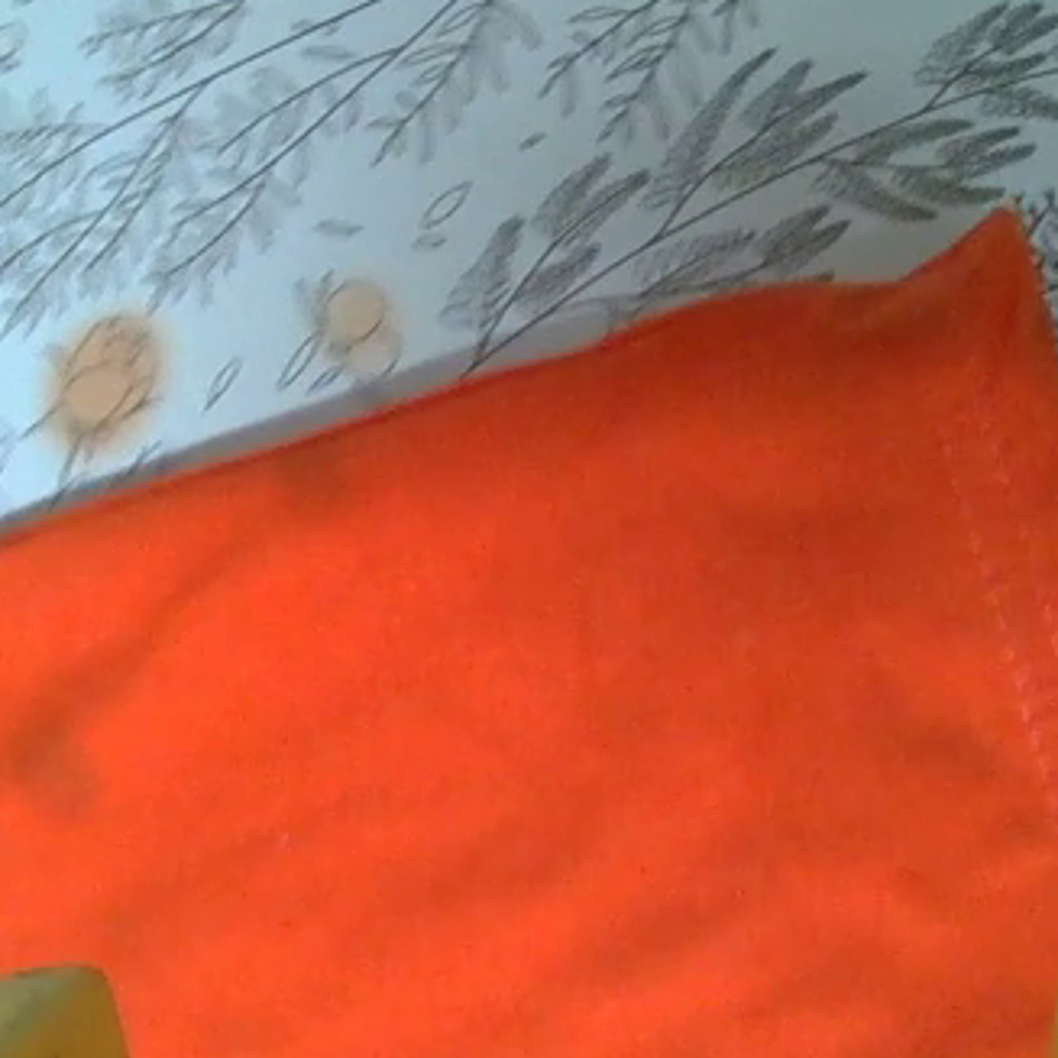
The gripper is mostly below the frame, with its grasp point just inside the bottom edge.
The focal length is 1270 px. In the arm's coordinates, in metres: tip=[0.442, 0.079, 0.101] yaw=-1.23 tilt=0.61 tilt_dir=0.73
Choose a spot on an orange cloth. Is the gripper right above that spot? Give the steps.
Orange cloth: at (587, 784)
Spot straight below the gripper: (744, 866)
Gap right in the image ≈ -0.023 m
Gap up in the image ≈ 0.011 m
Image right, in the arm's axes = (cos(yaw), sin(yaw)) = (cos(-1.23), sin(-1.23)) = (0.334, -0.942)
Image up, in the arm's axes = (-sin(yaw), cos(yaw)) = (0.942, 0.334)
Move = gap right * image right + gap up * image up = -0.023 * (0.334, -0.942) + 0.011 * (0.942, 0.334) = (0.003, 0.025) m
Goal = tip + move = (0.442, 0.079) + (0.003, 0.025) = (0.445, 0.104) m
Distance to move = sqrt(0.003^2 + 0.025^2) = 0.025 m
Lined up (within 0.02 m)? 0.025 >= 0.02, so no
